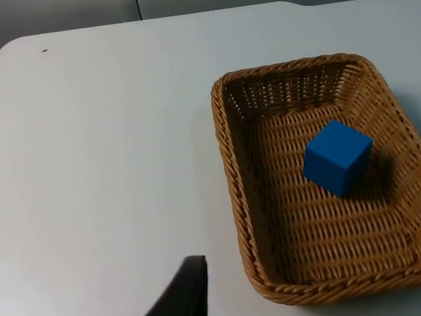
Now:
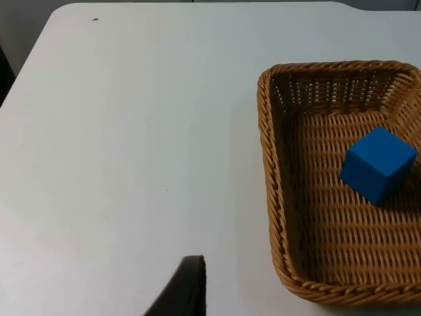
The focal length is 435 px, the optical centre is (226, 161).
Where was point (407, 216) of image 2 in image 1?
[372, 204]
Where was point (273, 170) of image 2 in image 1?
[235, 179]
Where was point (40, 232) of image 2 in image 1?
[10, 276]
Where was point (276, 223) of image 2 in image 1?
[244, 232]
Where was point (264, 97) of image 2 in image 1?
[219, 106]
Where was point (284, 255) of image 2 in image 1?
[255, 263]
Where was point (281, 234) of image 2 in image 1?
[250, 242]
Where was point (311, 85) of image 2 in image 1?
[264, 88]
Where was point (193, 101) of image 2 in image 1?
[151, 119]
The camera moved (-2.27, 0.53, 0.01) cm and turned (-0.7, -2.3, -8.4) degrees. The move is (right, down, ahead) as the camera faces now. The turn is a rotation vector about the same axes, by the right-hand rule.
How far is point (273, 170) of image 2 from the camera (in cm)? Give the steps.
Same point in image 1: (235, 179)
Lens distortion: small
Corrected for the turn = (235, 179) rotated by (0.7, 2.3, 8.4) degrees = (250, 176)
Shift in x = 250 − 273 = -23 px
Pixels from centre = 250 − 226 = 24 px
Depth = (focal length × move right − pixels from centre × move ahead) ÷ shift = (435 × (-2.27) − 24 × 0.01) ÷ (-23) = (-987.45 − 0.24) ÷ (-23) = -987.69 ÷ (-23) = 42.9 cm
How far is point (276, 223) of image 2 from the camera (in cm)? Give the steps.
Same point in image 1: (244, 232)
Lens distortion: small
Corrected for the turn = (244, 232) rotated by (0.7, 2.3, 8.4) degrees = (251, 230)
Shift in x = 251 − 276 = -25 px
Pixels from centre = 251 − 226 = 25 px
Depth = (focal length × move right − pixels from centre × move ahead) ÷ shift = (435 × (-2.27) − 25 × 0.01) ÷ (-25) = (-987.45 − 0.25) ÷ (-25) = -987.7 ÷ (-25) = 39.5 cm
